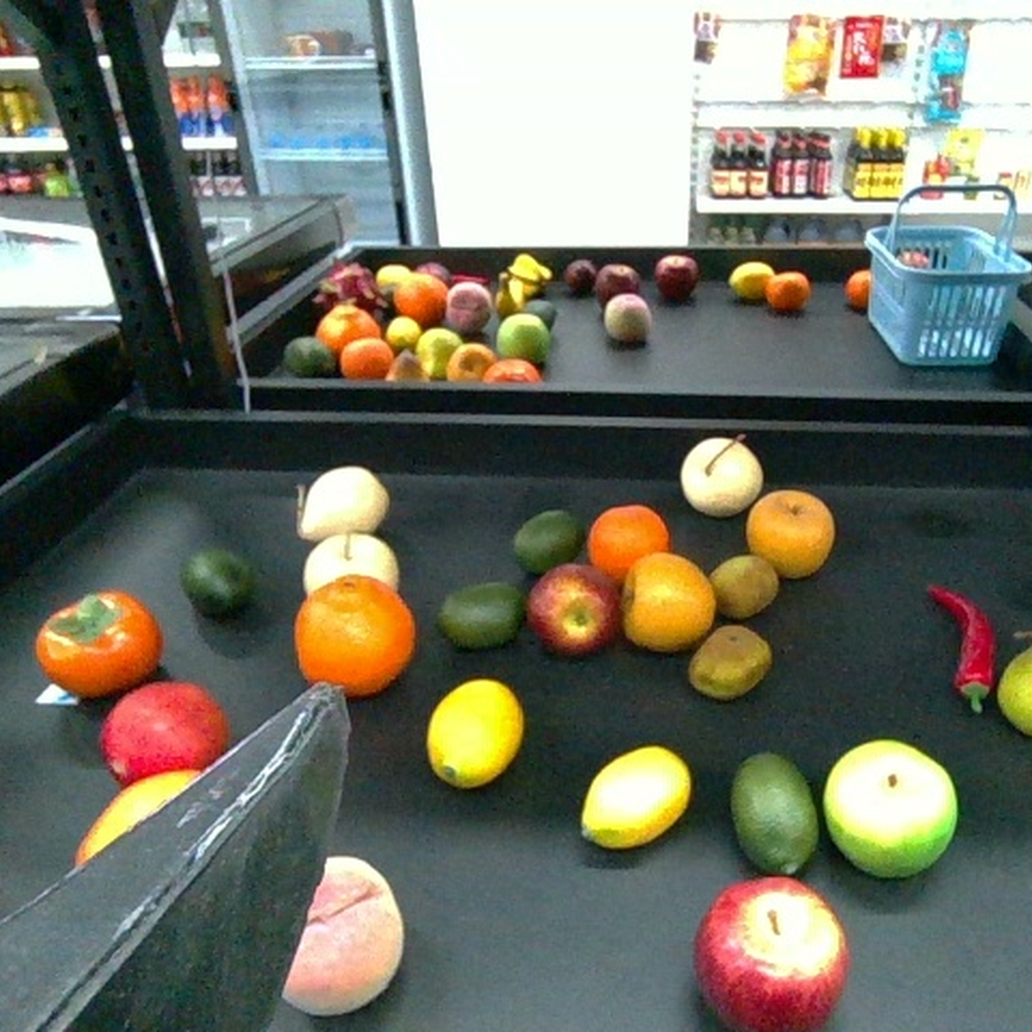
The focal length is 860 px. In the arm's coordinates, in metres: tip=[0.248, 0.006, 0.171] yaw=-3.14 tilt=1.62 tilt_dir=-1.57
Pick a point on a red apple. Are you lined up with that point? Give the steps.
Red apple: at (768, 953)
Going straight down, the gripper lands: below the picture
Offset right in the picture ≈ 0.061 m
Offset up in the picture ≈ 0.221 m
Picture right, in the arm's axes = (cos(yaw), sin(yaw)) = (cos(-3.14), sin(-3.14)) = (-1.000, -0.002)
Picture up, in the arm's axes = (-sin(yaw), cos(yaw)) = (0.002, -1.000)
Move = offset right × picture right + offset up × picture up = 0.061 × (-1.000, -0.002) + 0.221 × (0.002, -1.000) = (-0.061, -0.221) m
New position = tip + move = (0.248, 0.006) + (-0.061, -0.221) = (0.187, -0.215) m
Length of the move = √((-0.061)² + (-0.221)²) = 0.229 m
Lined up (within 0.02 m)? 0.229 ≥ 0.02, so no
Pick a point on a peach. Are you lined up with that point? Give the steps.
Peach: at (340, 936)
Going straight down, the gripper lands: below the picture
Offset right in the picture ≈ -0.168 m
Offset up in the picture ≈ 0.225 m
Picture right, in the arm's axes = (cos(yaw), sin(yaw)) = (cos(-3.14), sin(-3.14)) = (-1.000, -0.002)
Picture up, in the arm's axes = (-sin(yaw), cos(yaw)) = (0.002, -1.000)
Move = offset right × picture right + offset up × picture up = -0.168 × (-1.000, -0.002) + 0.225 × (0.002, -1.000) = (0.168, -0.225) m
New position = tip + move = (0.248, 0.006) + (0.168, -0.225) = (0.416, -0.219) m
Length of the move = √(0.168² + (-0.225)²) = 0.281 m
Lined up (within 0.02 m)? 0.281 ≥ 0.02, so no
